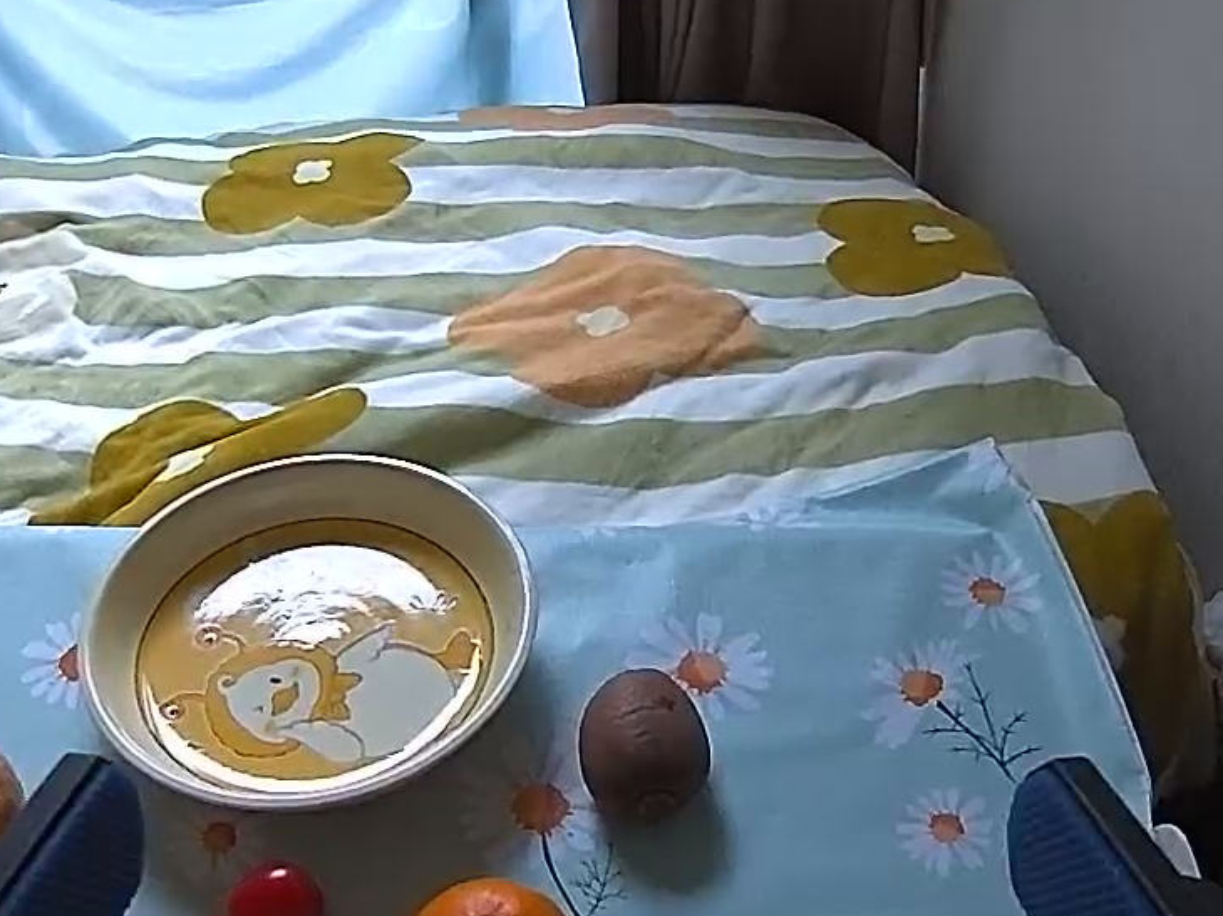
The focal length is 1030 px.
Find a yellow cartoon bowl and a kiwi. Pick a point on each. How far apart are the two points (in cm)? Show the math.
Yellow cartoon bowl: at (501, 566), depth ≈ 45.7 cm
Kiwi: at (644, 746), depth ≈ 37.4 cm
Difference in the image plane ≈ 8.4 cm
Depth difference = 45.7 - 37.4 = 8.3 cm
Distance = √(difference in the image plane² + depth difference²) = √(8.4² + 8.3²) = 11.8 cm
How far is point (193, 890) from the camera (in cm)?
35.8
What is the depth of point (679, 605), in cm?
47.4
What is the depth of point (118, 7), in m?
1.443
